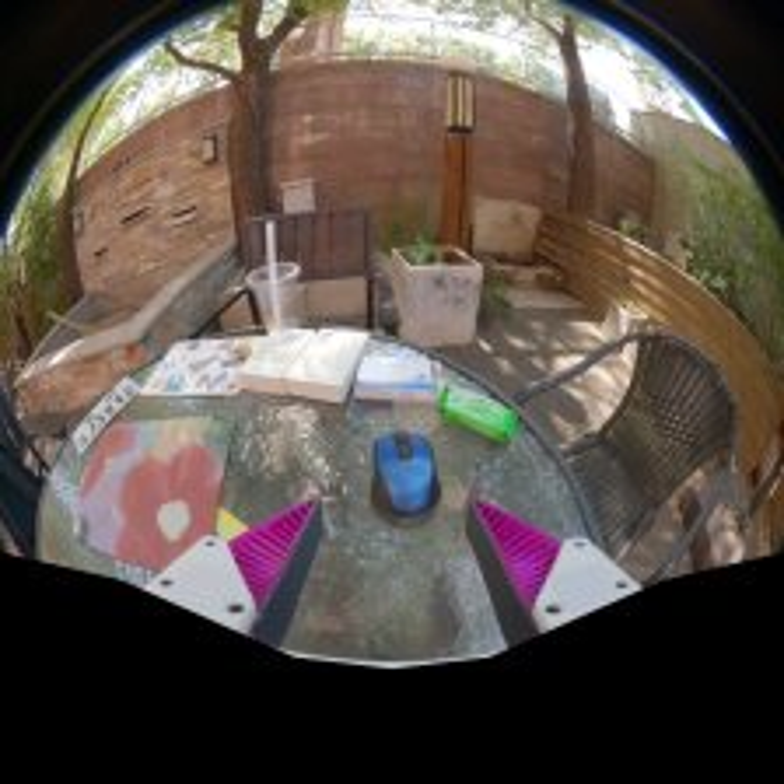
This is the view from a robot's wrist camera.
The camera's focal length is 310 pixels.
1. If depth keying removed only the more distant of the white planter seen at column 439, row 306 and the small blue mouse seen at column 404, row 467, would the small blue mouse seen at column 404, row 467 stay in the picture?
yes
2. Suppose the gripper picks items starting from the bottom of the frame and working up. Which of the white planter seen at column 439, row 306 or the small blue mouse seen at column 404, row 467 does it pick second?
the white planter
